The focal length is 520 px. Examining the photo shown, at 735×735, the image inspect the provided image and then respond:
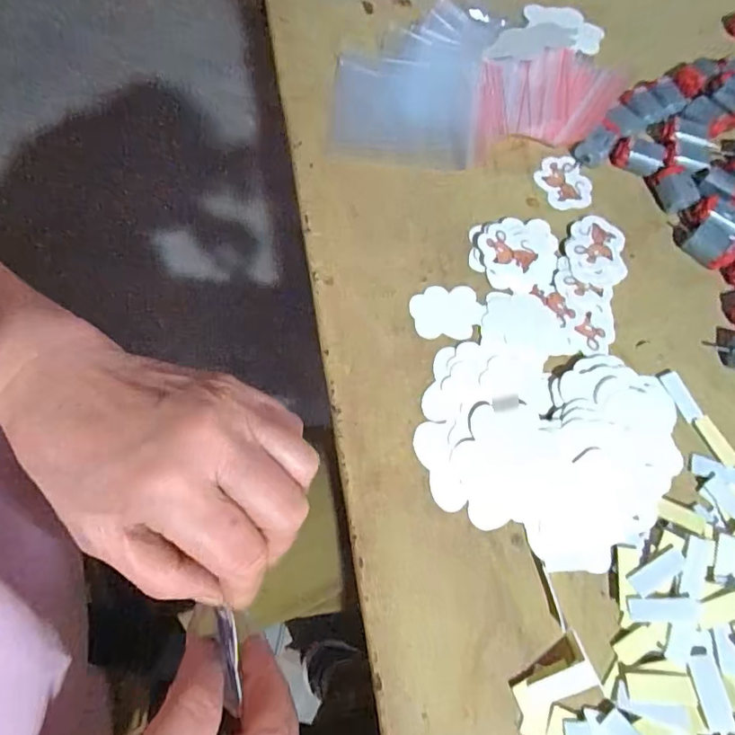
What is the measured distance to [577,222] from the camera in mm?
328

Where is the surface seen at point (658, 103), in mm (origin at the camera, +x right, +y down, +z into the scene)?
(199, -181, 354)

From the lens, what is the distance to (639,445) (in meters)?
0.27

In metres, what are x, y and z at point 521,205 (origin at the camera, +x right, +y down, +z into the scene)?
(0.100, -0.106, 0.337)

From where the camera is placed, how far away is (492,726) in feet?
0.76

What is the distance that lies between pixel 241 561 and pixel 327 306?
0.15 m

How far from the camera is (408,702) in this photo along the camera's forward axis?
0.23 metres

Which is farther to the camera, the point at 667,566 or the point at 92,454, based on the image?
the point at 667,566

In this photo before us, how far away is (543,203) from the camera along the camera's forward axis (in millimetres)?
338

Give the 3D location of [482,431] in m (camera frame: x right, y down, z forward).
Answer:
(0.061, 0.034, 0.276)

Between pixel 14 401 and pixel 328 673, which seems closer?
pixel 14 401

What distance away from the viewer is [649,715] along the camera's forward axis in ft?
0.75

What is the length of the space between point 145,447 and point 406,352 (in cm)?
15.4

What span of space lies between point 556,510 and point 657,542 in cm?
4.9

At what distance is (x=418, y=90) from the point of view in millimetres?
361

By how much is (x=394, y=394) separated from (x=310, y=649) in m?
0.63

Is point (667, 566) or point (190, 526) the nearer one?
point (190, 526)

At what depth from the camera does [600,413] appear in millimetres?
274

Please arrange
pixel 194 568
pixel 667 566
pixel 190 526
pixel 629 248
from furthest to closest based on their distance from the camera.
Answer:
1. pixel 629 248
2. pixel 667 566
3. pixel 194 568
4. pixel 190 526

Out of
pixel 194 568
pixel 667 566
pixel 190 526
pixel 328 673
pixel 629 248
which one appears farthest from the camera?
pixel 328 673

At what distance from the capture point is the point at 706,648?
0.768 feet

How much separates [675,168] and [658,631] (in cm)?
27.1

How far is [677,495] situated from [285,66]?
0.37 m
